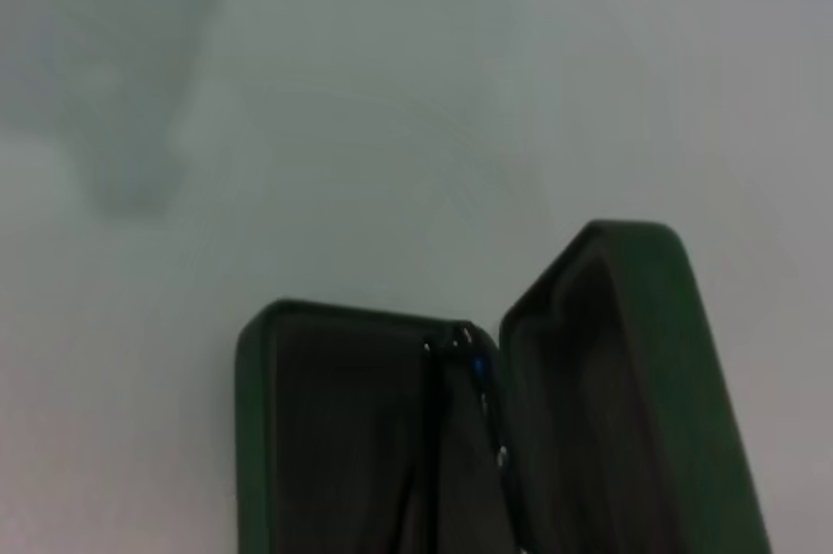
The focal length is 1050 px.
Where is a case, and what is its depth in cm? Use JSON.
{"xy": [399, 435], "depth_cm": 20.2}
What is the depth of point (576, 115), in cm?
27.8
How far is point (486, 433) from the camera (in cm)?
20.9
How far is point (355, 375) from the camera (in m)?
0.204
